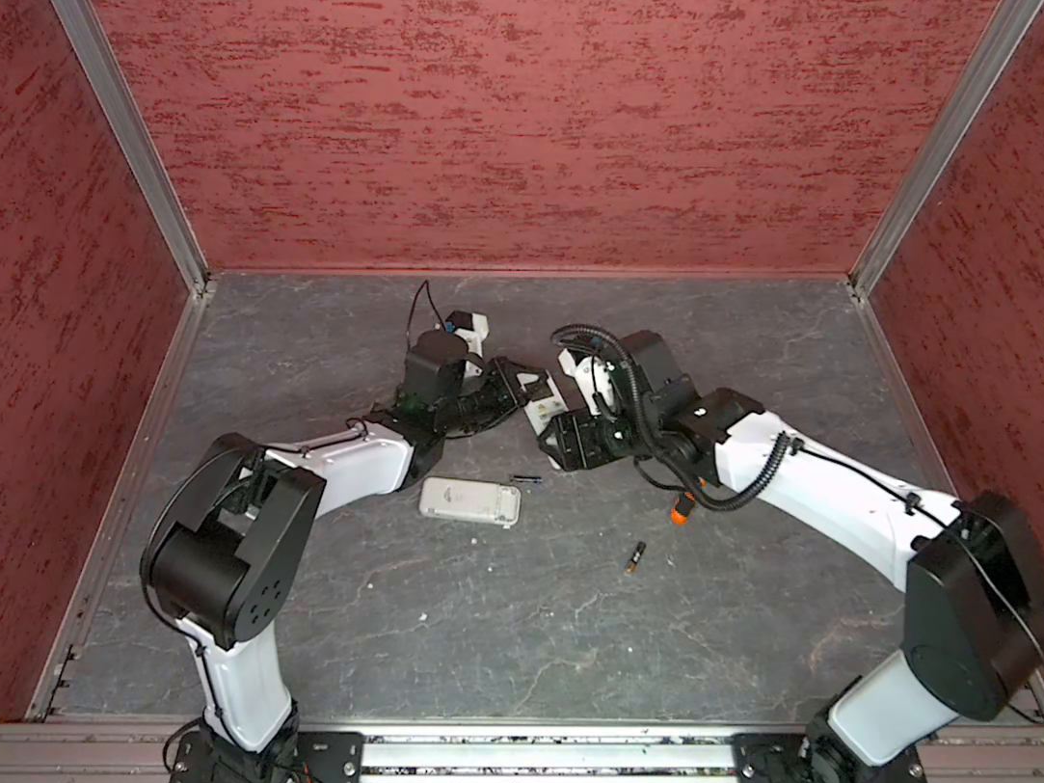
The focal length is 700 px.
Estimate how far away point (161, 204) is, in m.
1.132
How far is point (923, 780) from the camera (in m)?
0.749
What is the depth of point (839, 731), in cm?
64.6
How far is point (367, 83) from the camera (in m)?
0.983
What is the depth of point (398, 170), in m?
1.100
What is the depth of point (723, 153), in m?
1.073
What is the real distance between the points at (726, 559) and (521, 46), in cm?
73.5
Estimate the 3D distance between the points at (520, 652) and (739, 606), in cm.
28.2
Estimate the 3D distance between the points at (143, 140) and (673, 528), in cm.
95.5
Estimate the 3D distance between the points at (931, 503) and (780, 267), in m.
0.861
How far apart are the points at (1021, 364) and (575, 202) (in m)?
0.657
